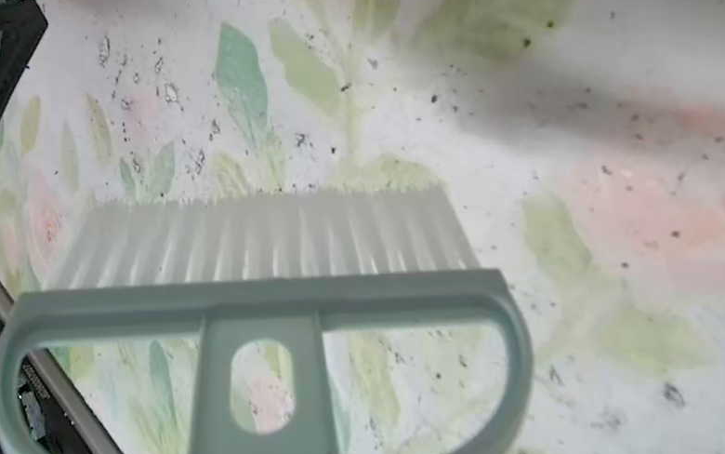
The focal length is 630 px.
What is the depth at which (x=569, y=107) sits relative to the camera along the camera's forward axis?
0.173 metres

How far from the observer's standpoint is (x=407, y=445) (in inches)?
9.47

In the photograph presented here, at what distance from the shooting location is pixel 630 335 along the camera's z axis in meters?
0.179

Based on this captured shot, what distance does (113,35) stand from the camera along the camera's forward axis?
317 mm

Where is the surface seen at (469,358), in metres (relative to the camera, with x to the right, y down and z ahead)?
(0.031, 0.037, 0.213)

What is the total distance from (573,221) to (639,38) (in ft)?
0.156

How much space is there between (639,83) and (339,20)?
9.8 centimetres

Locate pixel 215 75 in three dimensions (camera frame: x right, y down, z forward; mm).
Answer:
(-67, -63, 267)

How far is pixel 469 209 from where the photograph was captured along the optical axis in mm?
200

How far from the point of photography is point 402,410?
0.237 meters

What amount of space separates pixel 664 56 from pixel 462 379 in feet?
0.361

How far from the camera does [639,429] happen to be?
0.602ft

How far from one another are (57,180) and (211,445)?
1.196 feet

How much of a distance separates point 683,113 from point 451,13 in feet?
0.216

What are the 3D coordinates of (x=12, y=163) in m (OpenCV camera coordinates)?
(-0.278, -0.046, 0.454)

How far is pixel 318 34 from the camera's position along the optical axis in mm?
222

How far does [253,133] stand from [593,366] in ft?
0.483

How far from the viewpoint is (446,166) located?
201 mm
